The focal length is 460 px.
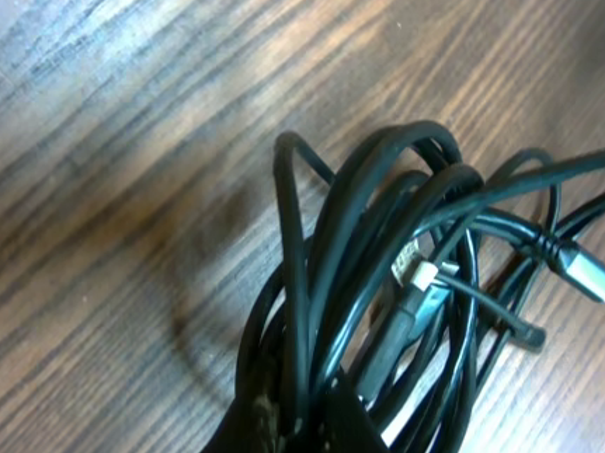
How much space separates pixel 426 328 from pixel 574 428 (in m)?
0.125

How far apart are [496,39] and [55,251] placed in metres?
0.157

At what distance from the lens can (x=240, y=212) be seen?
137mm

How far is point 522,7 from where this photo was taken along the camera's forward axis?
16.0cm

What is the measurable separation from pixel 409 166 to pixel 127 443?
126 millimetres

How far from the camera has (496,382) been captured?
0.622 ft

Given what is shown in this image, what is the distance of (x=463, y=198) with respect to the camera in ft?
0.397

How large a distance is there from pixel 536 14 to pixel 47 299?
18.6cm

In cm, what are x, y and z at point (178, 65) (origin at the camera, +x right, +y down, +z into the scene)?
(-3.3, -4.4, 12.3)

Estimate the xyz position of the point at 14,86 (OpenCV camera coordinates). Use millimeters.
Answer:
(-70, -34, 111)

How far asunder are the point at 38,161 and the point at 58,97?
17 mm

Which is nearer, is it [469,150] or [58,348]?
[58,348]

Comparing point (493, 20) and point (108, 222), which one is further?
point (493, 20)

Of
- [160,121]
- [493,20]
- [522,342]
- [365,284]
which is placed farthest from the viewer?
[522,342]

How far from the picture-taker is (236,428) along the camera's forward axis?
64mm

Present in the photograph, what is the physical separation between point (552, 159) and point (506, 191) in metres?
0.064

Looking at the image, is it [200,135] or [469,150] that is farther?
[469,150]

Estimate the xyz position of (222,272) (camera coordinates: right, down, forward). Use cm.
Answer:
(-2.4, 1.4, 13.8)

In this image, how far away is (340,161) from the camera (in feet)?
0.478

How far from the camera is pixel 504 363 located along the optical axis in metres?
0.189

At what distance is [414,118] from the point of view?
0.152m

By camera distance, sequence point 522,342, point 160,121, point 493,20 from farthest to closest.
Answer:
point 522,342 → point 493,20 → point 160,121

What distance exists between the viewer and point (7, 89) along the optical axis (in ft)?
0.362
